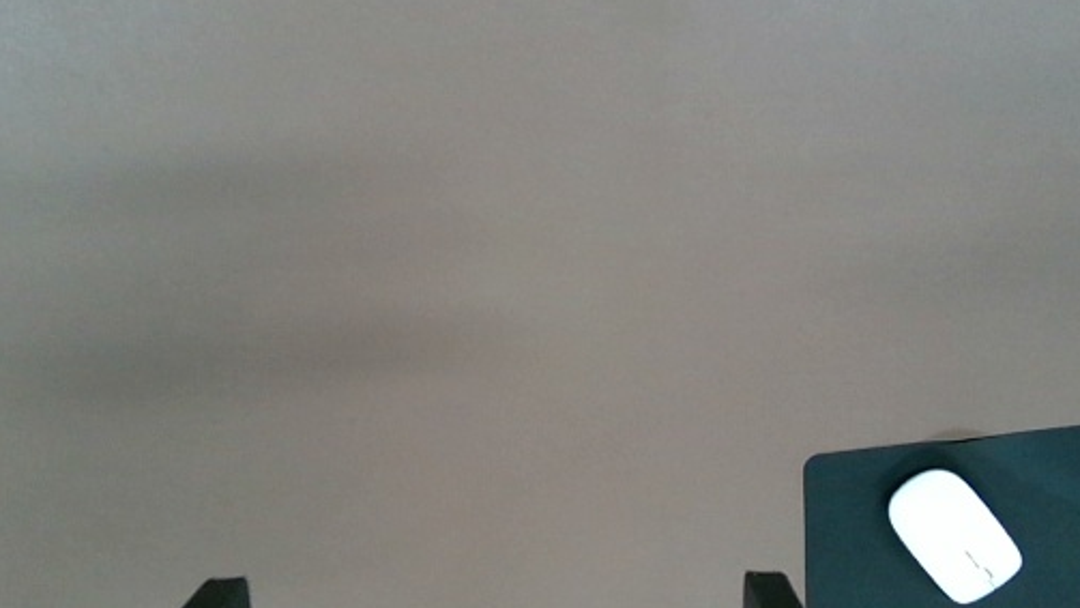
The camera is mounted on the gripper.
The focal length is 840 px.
Before I do anything, I need to know how wide the white mouse at <945, 525> is. Use metres. Round it. Answer in JSON.
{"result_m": 0.05}

